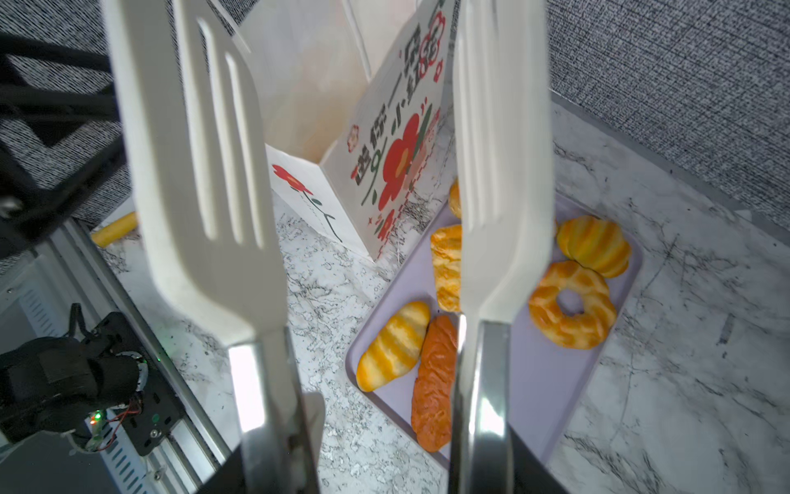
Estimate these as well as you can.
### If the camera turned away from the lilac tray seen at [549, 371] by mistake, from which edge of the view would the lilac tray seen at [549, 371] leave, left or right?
right

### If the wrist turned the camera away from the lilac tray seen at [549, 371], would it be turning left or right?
left

